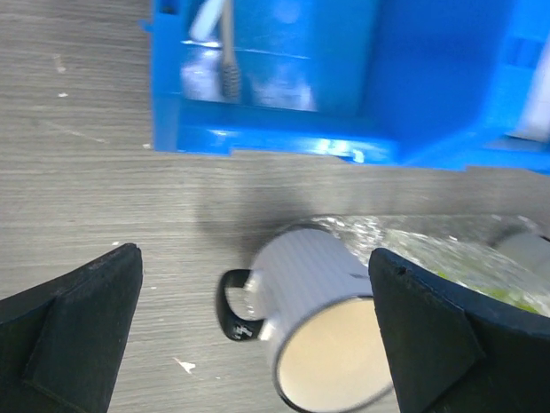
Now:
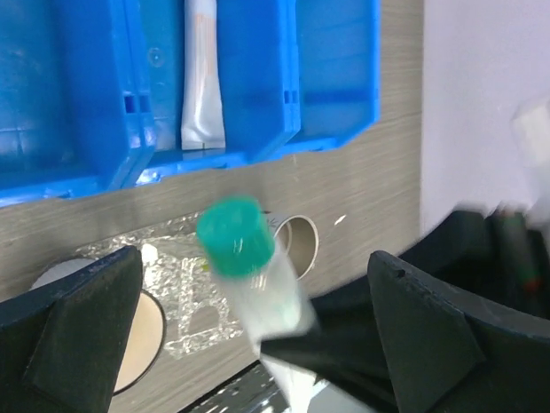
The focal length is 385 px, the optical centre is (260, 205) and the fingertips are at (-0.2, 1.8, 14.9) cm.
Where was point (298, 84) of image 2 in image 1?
out of view
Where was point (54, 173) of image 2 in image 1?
[345, 125]
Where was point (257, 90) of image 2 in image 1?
out of view
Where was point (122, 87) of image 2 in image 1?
[519, 27]
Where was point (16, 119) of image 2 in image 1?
[314, 46]
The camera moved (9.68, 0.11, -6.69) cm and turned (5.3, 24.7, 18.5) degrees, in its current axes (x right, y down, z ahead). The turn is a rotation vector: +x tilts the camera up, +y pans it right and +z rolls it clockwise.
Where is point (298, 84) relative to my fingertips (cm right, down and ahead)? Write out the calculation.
Same point in image 1: out of view, so can't triangulate
Depth: about 36.0 cm
Right of the camera = (x - centre x) * depth / focal length = (298 - 260) * 36.0 / 385 = 3.6 cm
Down from the camera = (y - centre y) * depth / focal length = (84 - 205) * 36.0 / 385 = -11.3 cm
Offset = (right, down, depth) - fingertips = (3.6, -11.3, 36.0) - (-0.2, 1.8, 14.9) = (3.8, -13.1, 21.1) cm
Between the fingers? no
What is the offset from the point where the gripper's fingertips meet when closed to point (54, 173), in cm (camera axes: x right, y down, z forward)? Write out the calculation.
Same point in image 1: (345, 125)
Lens distortion: small
Corrected for the turn = (345, 125) rotated by (-5.3, -24.7, -18.5) degrees = (155, 165)
Parallax in x = 155 - 54 = 101 px
Pixels from centre = 155 - 260 = -105 px
Depth = (focal length * move right - pixels from centre * move ahead) / parallax = (385 * 9.68 - (-105) * (-6.69)) / 101 = (3726.8 - 702.45) / 101 = 3024.35 / 101 = 29.9 cm
Right of the camera = (x - centre x) * depth / focal length = (54 - 260) * 29.9 / 385 = -16.0 cm
Down from the camera = (y - centre y) * depth / focal length = (173 - 205) * 29.9 / 385 = -2.5 cm
Offset = (right, down, depth) - fingertips = (-16.0, -2.5, 29.9) - (-0.2, 1.8, 14.9) = (-15.8, -4.3, 15.0) cm
Between the fingers? no
